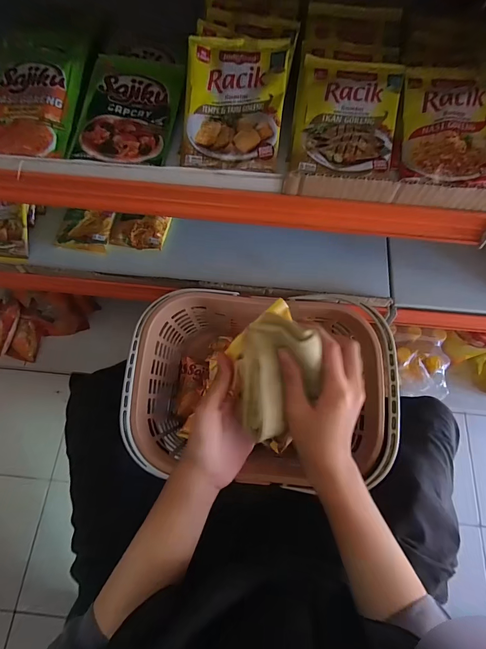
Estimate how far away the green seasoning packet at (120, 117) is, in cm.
33.8
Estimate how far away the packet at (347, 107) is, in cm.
32.1
